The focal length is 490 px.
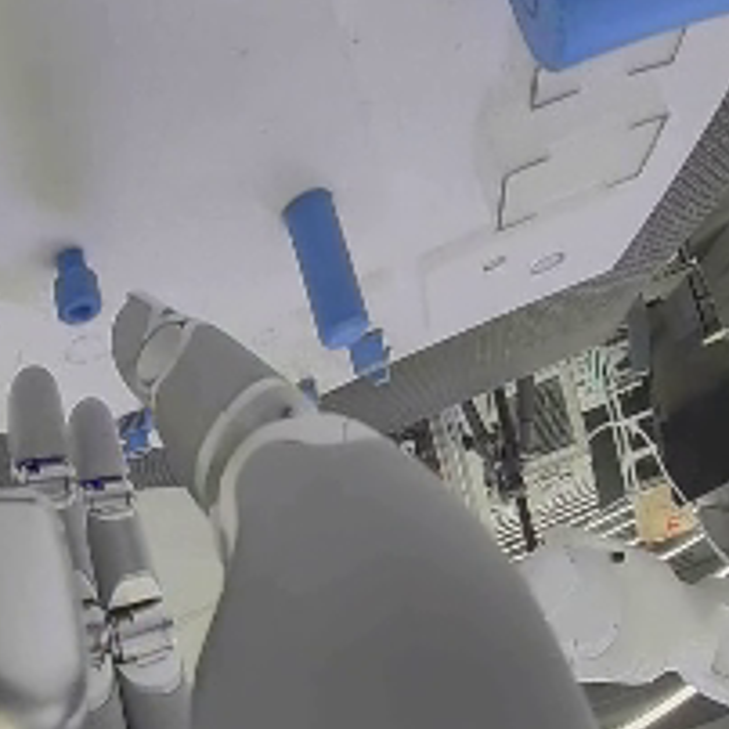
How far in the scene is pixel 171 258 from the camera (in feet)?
0.541

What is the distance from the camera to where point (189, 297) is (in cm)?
19.0

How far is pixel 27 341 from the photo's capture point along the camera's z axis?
157mm

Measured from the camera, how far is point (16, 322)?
0.145 m

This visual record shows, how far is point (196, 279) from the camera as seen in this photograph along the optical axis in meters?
0.183
